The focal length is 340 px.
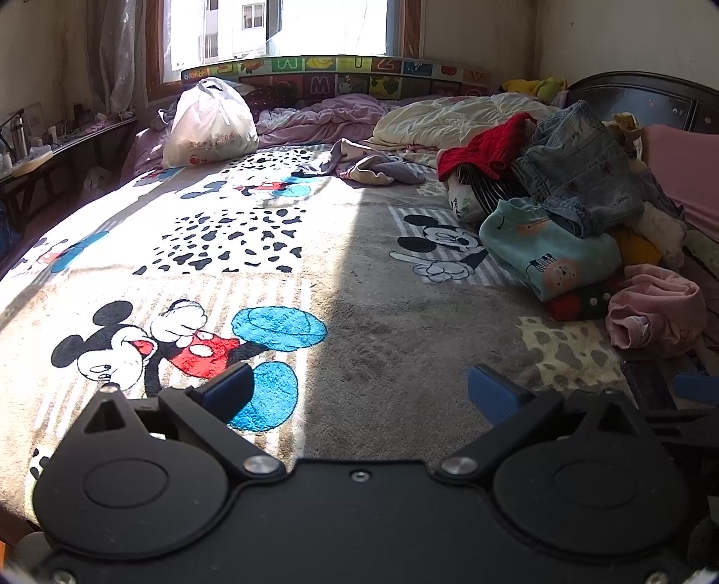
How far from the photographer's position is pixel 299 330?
395 millimetres

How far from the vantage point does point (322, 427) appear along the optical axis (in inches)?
11.45

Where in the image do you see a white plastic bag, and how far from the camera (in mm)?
(209, 123), 1044 mm

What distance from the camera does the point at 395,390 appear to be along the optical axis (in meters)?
0.329

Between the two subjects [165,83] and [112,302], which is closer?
[112,302]

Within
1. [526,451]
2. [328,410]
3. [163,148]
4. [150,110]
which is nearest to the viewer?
[526,451]

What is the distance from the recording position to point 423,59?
4.927 ft

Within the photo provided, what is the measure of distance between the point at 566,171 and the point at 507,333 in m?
0.349

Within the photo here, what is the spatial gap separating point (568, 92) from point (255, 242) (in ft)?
5.170

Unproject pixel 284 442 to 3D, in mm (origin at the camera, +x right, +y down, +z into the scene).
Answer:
(-70, 139, 275)

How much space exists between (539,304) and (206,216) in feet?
2.219

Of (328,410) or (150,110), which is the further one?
(150,110)

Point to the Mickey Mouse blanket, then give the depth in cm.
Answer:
(360, 292), 46.4 cm

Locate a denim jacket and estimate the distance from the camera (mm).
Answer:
(580, 175), 489 mm

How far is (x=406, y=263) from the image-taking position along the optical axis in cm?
53.5

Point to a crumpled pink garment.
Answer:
(652, 314)

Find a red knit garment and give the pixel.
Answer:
(485, 148)

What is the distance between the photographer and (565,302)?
1.395 feet

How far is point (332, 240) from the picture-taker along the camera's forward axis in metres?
0.585

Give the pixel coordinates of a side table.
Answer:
(54, 157)

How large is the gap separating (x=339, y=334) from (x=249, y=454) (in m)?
0.330

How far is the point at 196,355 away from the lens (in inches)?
13.79

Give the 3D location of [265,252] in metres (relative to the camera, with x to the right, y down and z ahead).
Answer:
(-0.160, -0.062, 0.539)
